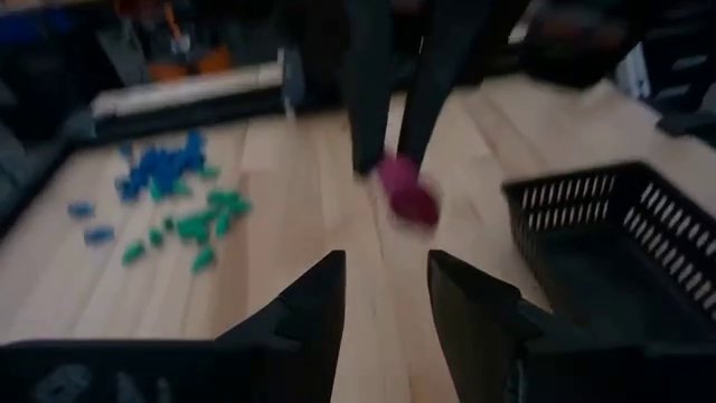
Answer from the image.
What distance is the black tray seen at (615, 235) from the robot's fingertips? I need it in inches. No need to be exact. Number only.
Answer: 10
